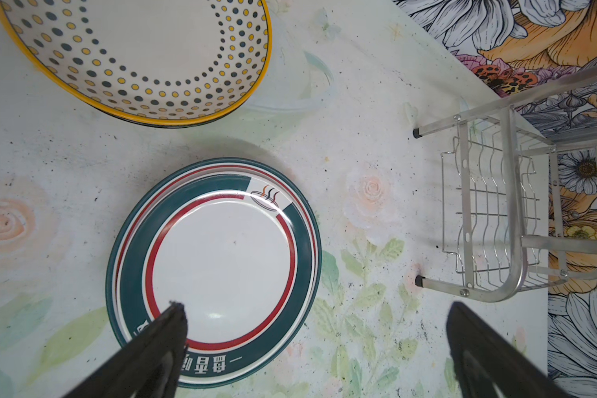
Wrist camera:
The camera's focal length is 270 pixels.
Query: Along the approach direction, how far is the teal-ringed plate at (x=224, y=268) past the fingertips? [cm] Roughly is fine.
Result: 14 cm more.
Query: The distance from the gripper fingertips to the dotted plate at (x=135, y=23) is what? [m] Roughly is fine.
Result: The gap is 0.29 m.
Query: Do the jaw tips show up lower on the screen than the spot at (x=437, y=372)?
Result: No.
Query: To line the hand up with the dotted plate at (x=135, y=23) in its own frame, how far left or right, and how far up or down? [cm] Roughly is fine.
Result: In the gripper's frame, pointing the fingers straight at the dotted plate at (x=135, y=23) calls for a shift of 17 cm to the left and 9 cm up.
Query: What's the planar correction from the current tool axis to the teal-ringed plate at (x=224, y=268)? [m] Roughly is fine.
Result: Go 0.09 m to the left and 0.12 m down.
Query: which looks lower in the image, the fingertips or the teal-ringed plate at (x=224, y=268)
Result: In the image, the fingertips appear lower than the teal-ringed plate at (x=224, y=268).
